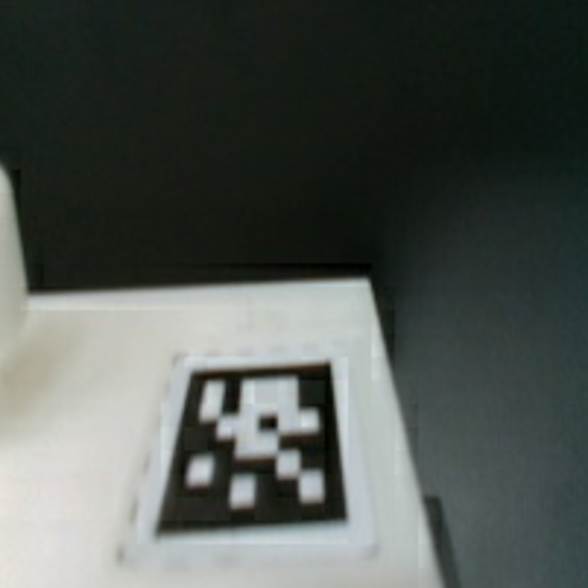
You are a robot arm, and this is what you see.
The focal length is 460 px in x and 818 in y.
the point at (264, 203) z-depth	10 centimeters.
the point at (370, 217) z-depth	10 centimeters.
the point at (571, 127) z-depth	9 centimeters.
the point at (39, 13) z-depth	9 centimeters.
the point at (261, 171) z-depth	10 centimeters.
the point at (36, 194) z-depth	10 centimeters.
